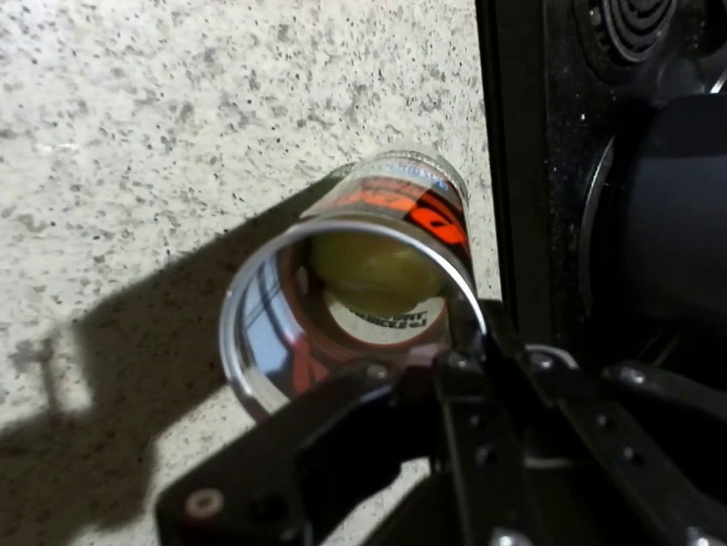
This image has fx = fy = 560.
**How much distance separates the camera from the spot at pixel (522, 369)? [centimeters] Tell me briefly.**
The spot at pixel (522, 369) lies at roughly 12.5 centimeters from the camera.

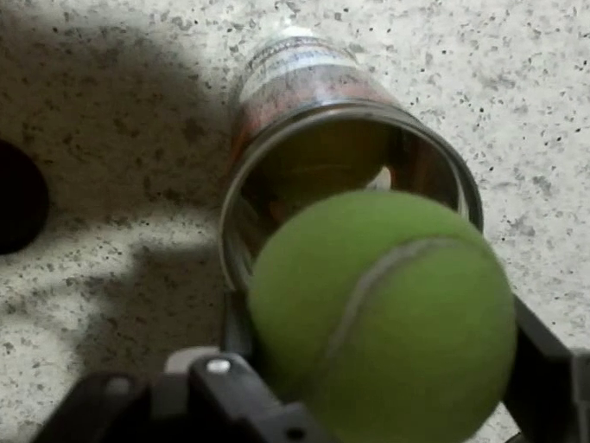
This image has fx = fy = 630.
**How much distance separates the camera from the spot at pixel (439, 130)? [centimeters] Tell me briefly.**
The spot at pixel (439, 130) lies at roughly 40.5 centimeters from the camera.

